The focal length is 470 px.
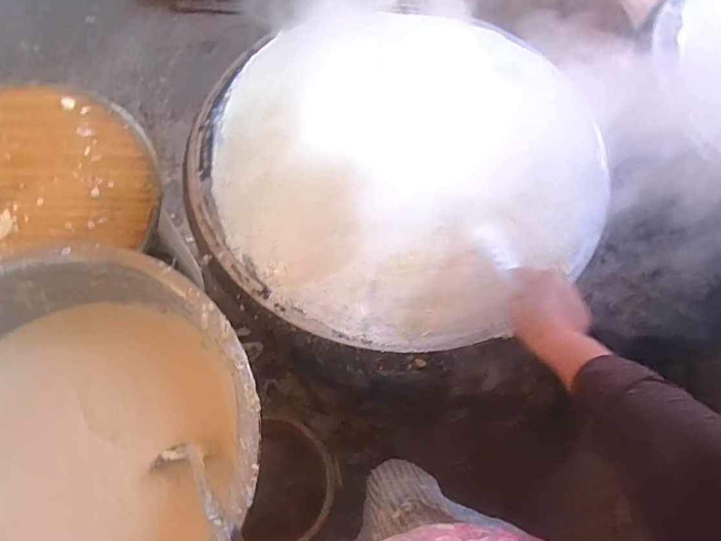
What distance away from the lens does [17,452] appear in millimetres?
670

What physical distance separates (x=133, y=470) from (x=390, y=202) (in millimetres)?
538

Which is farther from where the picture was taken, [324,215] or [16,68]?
[16,68]

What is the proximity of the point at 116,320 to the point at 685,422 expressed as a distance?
0.750 metres

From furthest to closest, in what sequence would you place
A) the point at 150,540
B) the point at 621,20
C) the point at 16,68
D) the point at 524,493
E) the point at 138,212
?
the point at 621,20, the point at 16,68, the point at 524,493, the point at 138,212, the point at 150,540

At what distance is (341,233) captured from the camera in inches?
26.18

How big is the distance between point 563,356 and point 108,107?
100.8 cm

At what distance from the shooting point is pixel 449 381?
1353 mm

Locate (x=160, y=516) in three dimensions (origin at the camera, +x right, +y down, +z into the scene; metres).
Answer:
(-0.284, 0.348, 0.646)

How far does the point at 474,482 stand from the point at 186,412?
0.890 m

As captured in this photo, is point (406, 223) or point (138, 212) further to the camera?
point (138, 212)

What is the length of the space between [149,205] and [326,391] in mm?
657

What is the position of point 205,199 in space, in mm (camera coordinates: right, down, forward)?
(-228, -103, 694)

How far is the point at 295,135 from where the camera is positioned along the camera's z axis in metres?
0.730

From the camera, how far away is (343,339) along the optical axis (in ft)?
2.026

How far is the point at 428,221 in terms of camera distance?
67.3cm

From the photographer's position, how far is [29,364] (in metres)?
0.715

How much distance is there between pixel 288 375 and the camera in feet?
4.232

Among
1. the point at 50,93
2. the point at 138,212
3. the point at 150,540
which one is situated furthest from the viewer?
the point at 50,93

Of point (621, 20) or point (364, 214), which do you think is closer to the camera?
point (364, 214)

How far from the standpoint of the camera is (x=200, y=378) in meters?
0.724

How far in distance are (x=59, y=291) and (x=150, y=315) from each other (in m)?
0.139

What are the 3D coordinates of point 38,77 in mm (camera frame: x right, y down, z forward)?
(-1183, -707, 1741)
